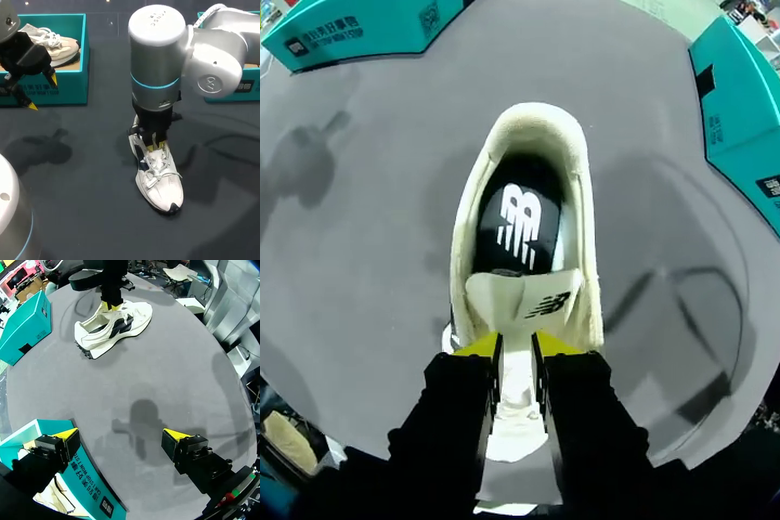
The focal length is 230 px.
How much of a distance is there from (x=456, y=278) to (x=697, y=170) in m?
0.304

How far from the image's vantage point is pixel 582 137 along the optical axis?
0.092 m

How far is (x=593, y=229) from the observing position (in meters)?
0.119

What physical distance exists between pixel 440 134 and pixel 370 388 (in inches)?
11.70

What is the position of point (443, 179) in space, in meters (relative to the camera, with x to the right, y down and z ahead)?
(-0.071, -0.075, 0.196)

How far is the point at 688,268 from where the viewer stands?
21.7 centimetres

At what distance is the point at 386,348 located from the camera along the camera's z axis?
200 millimetres

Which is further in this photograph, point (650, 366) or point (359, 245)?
point (650, 366)

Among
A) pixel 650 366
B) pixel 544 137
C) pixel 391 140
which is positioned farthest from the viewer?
pixel 650 366

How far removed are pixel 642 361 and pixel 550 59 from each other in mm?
371

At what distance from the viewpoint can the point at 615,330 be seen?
21.4 cm

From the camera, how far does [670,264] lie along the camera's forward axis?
0.705 feet

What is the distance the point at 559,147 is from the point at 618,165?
0.141 m

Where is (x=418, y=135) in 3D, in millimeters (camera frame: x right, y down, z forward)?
(-103, -125, 192)

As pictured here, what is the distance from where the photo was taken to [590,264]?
0.368ft

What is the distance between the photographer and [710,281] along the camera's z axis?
22.1 centimetres

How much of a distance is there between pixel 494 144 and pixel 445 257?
12.5cm

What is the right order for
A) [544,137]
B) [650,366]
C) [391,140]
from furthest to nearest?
[650,366] > [391,140] > [544,137]

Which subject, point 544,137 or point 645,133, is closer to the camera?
point 544,137

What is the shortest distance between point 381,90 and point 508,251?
10.06 inches

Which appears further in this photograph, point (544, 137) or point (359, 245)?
point (359, 245)

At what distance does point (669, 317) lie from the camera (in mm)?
218

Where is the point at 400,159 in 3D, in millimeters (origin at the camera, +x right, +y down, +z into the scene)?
(-120, -99, 192)
